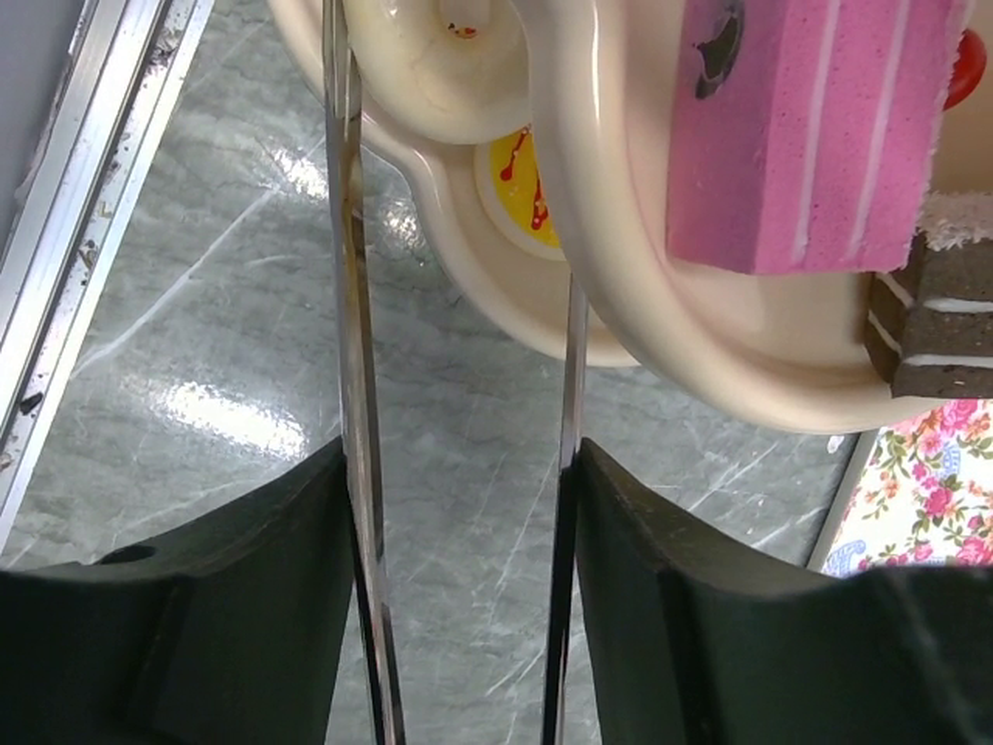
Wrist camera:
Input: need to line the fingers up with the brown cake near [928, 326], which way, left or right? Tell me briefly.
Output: Right, no doubt.
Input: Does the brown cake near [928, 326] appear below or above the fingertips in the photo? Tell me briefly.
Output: In the photo, the brown cake near [928, 326] is above the fingertips.
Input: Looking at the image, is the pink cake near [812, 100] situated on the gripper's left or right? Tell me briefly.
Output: It's right for the pink cake near [812, 100].
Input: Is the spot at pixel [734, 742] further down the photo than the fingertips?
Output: Yes.
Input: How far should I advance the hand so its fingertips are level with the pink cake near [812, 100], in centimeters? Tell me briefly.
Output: I'd say 0.7 centimetres.
